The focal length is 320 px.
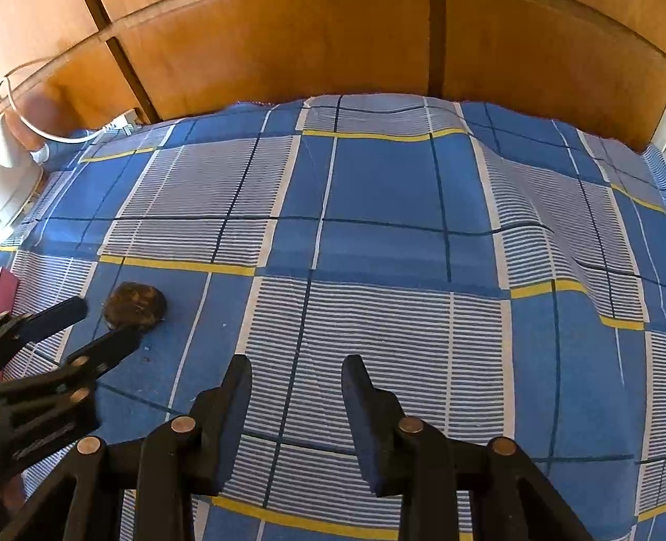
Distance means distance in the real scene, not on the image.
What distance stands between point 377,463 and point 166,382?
0.562 ft

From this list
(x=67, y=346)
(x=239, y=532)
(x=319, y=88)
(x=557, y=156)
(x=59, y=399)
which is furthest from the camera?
(x=319, y=88)

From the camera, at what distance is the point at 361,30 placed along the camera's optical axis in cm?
27.2

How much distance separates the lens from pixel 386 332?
0.195m

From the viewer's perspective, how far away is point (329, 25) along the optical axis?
269mm

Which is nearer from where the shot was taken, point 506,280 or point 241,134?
point 506,280

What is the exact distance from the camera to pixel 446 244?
0.221 metres

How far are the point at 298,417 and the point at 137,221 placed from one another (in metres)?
0.232

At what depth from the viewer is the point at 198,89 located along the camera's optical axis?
34.1 centimetres

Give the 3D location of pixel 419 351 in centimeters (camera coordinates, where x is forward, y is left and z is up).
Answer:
(18.7, -5.4, -4.9)

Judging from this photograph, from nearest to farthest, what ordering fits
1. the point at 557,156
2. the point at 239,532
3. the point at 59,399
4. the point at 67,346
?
the point at 59,399
the point at 239,532
the point at 67,346
the point at 557,156

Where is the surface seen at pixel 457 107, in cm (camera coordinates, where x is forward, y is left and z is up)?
(30.8, -14.4, 18.1)

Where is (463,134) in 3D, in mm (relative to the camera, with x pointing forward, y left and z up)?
(260, -123, 125)

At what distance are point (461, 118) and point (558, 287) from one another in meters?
0.205

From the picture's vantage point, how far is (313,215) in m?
0.244

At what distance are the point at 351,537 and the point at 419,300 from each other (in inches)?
5.94

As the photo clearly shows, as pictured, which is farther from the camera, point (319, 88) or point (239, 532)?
point (319, 88)

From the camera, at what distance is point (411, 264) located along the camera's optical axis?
8.51 inches

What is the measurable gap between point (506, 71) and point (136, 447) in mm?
437

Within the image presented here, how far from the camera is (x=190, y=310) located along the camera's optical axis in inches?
8.36

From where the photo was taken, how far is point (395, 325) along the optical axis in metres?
0.197

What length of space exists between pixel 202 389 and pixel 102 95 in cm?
44.8

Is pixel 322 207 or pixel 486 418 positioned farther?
pixel 322 207
